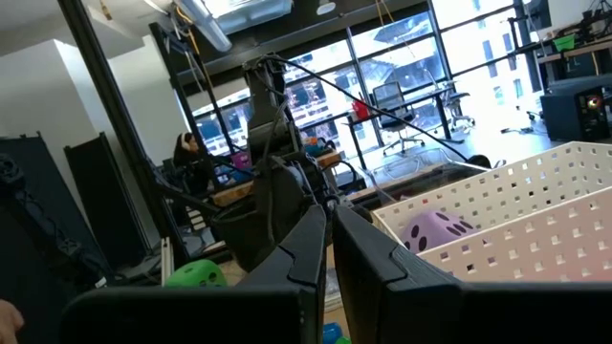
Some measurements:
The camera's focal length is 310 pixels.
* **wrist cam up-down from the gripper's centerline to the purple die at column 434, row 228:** Down 12.7 centimetres
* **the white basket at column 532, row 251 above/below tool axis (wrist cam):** Down 10.8 centimetres
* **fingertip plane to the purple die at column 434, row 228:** 20.9 centimetres
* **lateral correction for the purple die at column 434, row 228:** Right 13.4 centimetres
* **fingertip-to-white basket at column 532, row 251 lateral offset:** Right 19.1 centimetres
